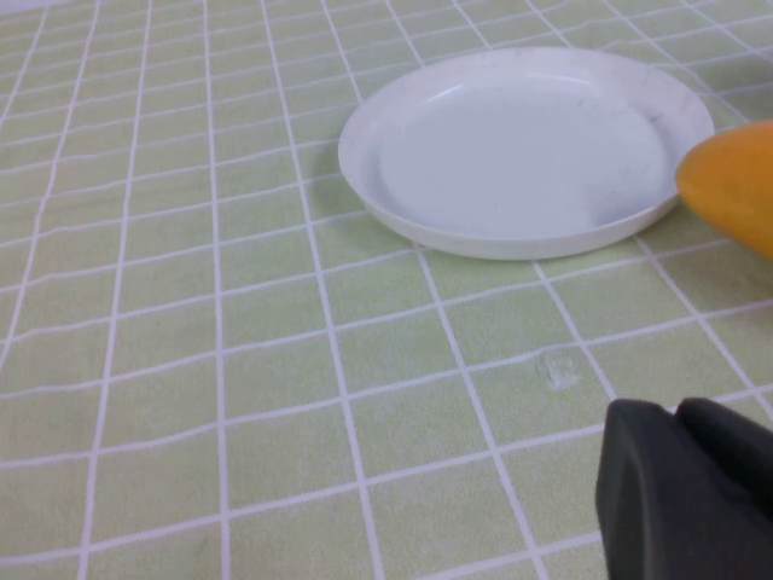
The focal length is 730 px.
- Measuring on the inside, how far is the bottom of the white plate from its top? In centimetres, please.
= 1.9
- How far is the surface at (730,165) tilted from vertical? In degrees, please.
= 49
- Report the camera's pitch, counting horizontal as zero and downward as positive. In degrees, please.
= 41
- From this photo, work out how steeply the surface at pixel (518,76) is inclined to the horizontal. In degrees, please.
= 24
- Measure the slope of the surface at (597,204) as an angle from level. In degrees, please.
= 1
